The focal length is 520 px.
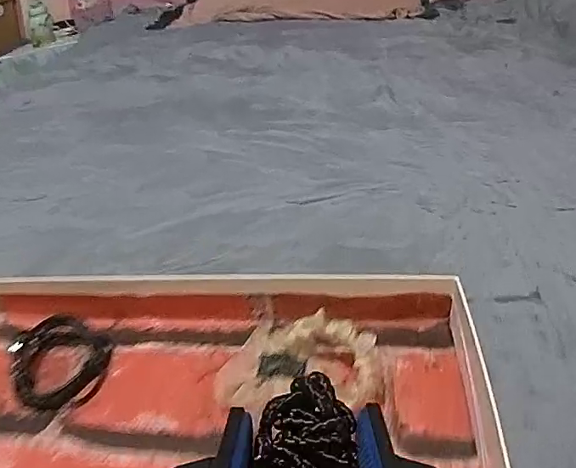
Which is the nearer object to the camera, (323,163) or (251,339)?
(251,339)

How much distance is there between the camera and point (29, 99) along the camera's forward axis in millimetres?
886

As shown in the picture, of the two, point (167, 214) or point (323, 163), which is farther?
point (323, 163)

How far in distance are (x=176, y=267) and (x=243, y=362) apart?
5.49 inches

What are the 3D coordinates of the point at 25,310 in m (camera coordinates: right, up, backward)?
(-0.190, -0.051, -0.344)

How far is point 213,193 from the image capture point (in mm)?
493

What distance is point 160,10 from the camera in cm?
157.5

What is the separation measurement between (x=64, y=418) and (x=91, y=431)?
21 mm

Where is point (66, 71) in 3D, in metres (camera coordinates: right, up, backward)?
(-0.475, 0.360, -1.031)

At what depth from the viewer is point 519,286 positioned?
13.68 inches

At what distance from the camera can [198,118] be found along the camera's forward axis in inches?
26.83

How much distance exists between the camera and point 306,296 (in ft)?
1.051

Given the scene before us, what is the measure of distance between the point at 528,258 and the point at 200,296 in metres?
0.245

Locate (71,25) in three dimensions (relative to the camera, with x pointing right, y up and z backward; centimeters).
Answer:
(-84.3, 83.7, -183.6)

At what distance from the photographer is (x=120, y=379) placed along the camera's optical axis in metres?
0.295

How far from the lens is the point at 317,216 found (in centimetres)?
44.1

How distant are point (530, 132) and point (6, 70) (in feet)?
5.792

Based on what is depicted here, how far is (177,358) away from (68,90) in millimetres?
759

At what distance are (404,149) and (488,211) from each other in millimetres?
142

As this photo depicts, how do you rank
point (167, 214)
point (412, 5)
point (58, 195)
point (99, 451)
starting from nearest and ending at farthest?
point (99, 451), point (167, 214), point (58, 195), point (412, 5)

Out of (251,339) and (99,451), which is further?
(251,339)

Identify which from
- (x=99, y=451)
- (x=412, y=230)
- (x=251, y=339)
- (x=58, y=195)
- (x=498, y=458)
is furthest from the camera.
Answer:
(x=58, y=195)

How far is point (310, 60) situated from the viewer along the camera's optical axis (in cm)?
89.3
